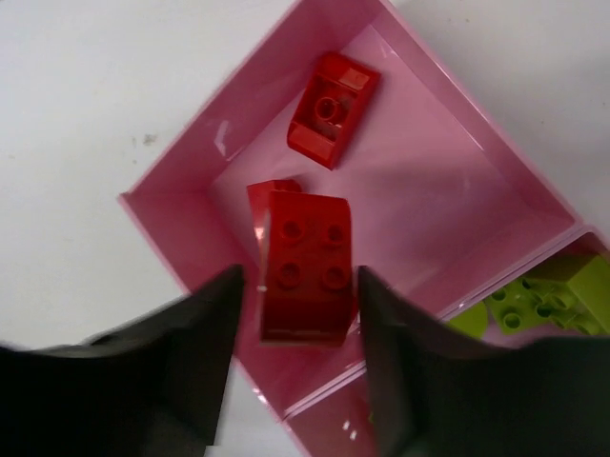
depth reading for the spot at (158, 286): 29.5 cm.
the spot at (553, 303) or the spot at (274, 348) farther away: The spot at (274, 348).
camera depth of the spot at (277, 278): 12.8 cm.
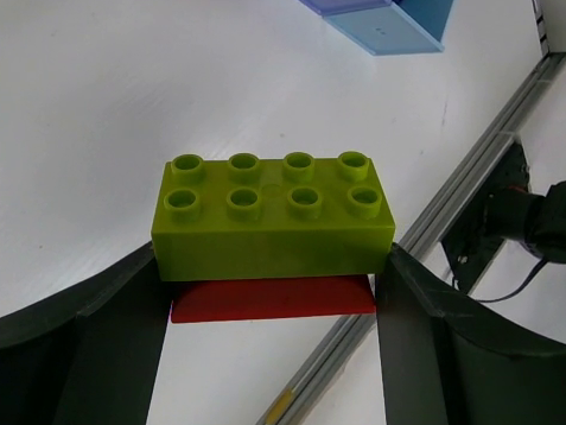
depth reading for the spot at (358, 254): 12.8 cm.
the spot at (474, 202) or the spot at (97, 163) farther away: The spot at (474, 202).
camera depth of the spot at (439, 424): 7.7 cm.
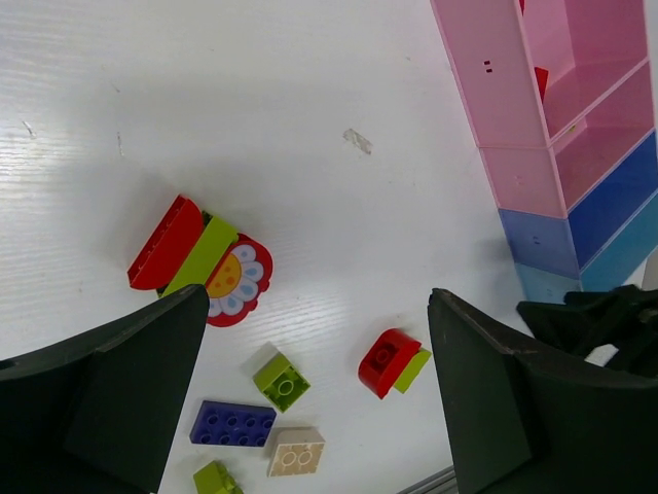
depth reading for the spot at (280, 429): 35.4 cm.
the spot at (163, 340) or the spot at (601, 378) farther away: The spot at (163, 340).
camera depth of the spot at (577, 215): 46.9 cm.
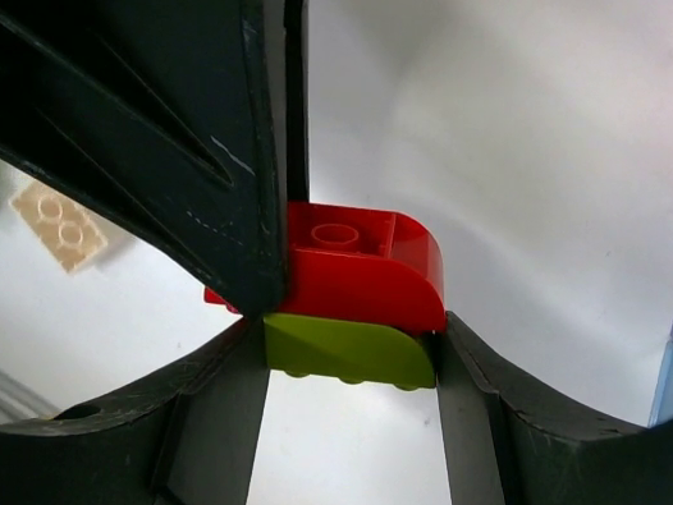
depth reading for the spot at (325, 86): 24.4 cm.
the spot at (394, 27) or the spot at (182, 370) farther away: The spot at (394, 27).
camera depth of the spot at (463, 289): 25.7 cm.
